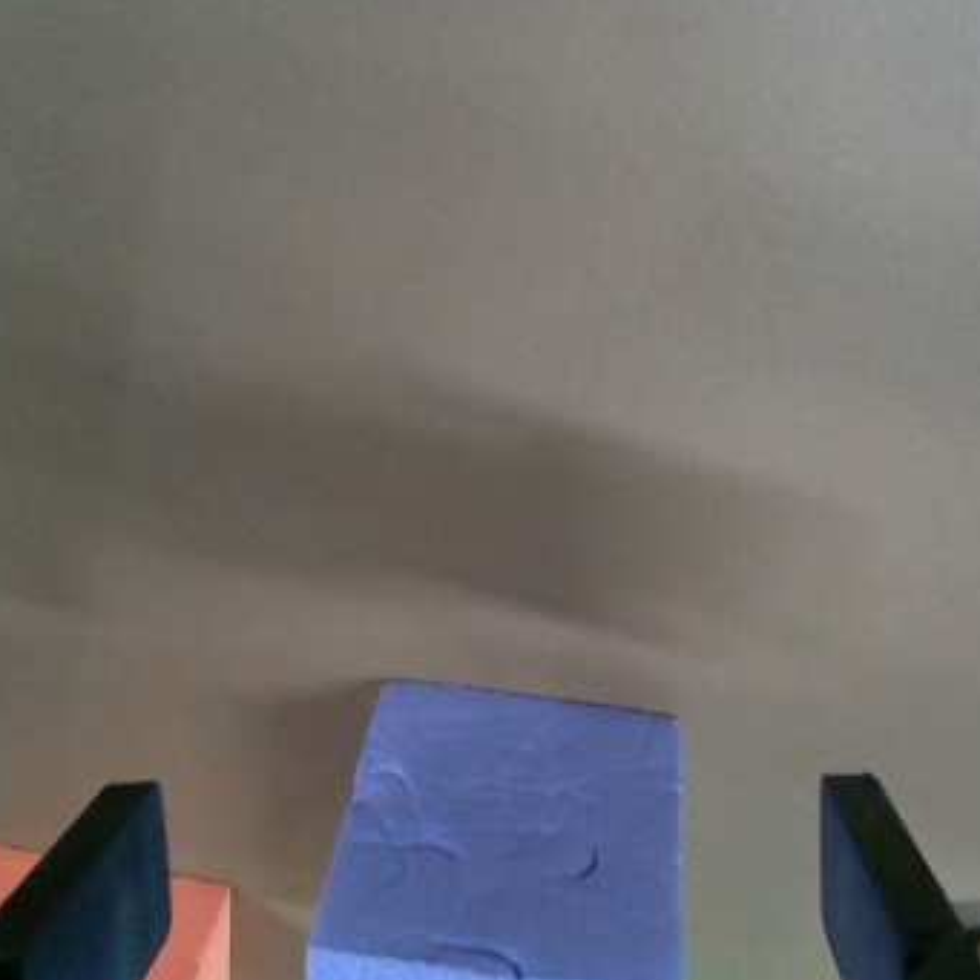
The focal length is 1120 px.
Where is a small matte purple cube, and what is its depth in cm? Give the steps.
Pixel: (501, 900)
Edge pixels: (331, 876), (679, 876)
Size in pixels = 679 - 331 = 348 px
Real size ≈ 5.6 cm
Distance from the camera = focal length * real size / size in pixels = 1120 * 5.6 / 348 = 18.0 cm
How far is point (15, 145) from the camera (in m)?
0.174
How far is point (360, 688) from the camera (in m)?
0.220
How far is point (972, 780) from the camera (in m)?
0.218
